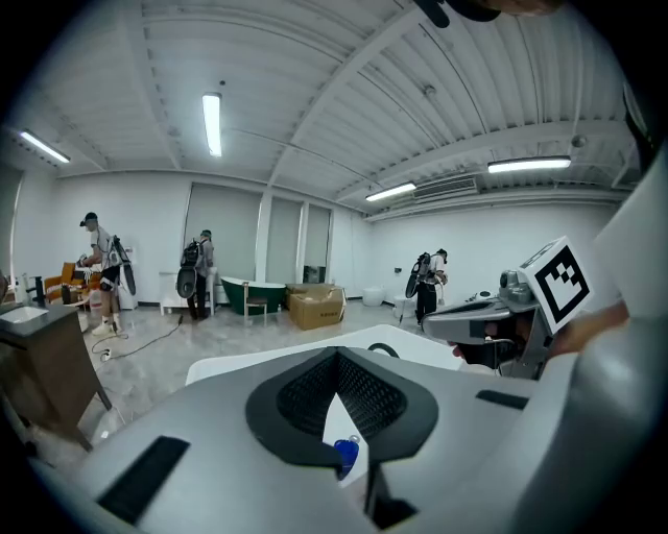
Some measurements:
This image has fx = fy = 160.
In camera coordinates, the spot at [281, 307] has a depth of 3.36m.
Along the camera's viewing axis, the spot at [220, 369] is 0.64m out.
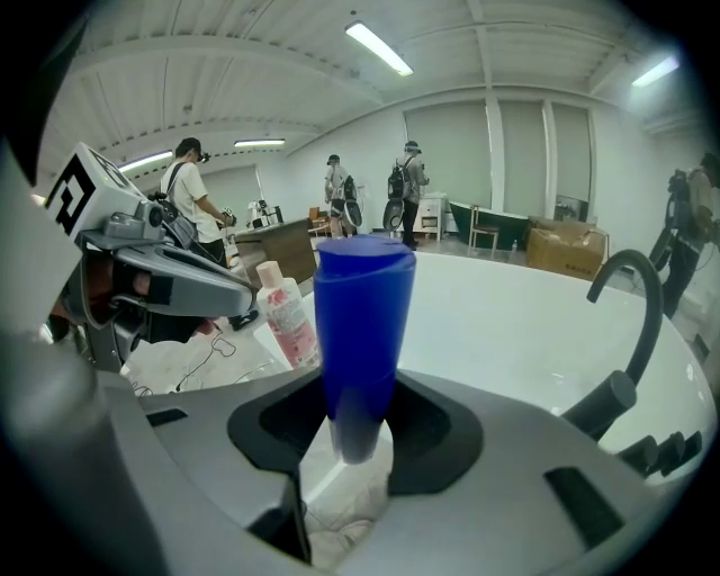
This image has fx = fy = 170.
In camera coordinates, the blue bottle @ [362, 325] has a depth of 0.06m.
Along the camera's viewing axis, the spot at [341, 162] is 3.68m out.
